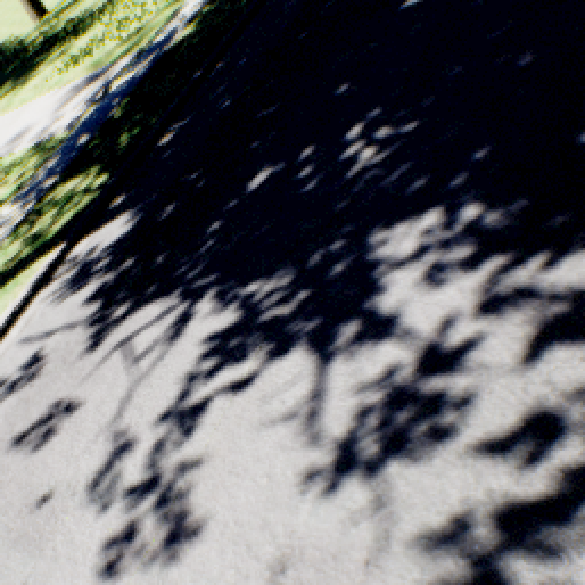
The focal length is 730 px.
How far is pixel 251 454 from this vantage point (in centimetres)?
509

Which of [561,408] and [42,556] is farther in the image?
[42,556]

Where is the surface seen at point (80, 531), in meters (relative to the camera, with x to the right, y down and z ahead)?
(-1.64, 1.85, 5.31)

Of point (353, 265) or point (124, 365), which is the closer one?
point (353, 265)

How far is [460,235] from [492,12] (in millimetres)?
3673

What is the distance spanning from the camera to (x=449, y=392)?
4.72m

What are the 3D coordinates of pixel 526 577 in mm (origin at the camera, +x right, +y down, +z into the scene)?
(1077, 1367, 3652)

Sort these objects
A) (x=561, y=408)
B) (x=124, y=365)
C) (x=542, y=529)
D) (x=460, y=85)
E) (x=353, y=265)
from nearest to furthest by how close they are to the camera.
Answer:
(x=542, y=529)
(x=561, y=408)
(x=353, y=265)
(x=124, y=365)
(x=460, y=85)

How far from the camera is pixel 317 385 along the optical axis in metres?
5.31

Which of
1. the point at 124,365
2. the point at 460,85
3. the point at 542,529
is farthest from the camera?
the point at 460,85

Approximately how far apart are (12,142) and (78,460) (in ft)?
41.4

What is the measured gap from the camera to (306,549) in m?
4.30

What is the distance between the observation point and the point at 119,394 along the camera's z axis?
254 inches

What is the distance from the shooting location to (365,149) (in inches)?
298

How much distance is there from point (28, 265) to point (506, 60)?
6.35m

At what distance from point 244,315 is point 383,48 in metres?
4.37

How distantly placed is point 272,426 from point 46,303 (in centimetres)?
472

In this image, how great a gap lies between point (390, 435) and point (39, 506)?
121 inches

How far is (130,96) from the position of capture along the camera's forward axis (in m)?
13.4

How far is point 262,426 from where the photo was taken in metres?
5.25

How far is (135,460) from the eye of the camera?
222 inches

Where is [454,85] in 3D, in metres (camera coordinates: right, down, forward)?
(1.48, -1.98, 7.63)

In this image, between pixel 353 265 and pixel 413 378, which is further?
pixel 353 265
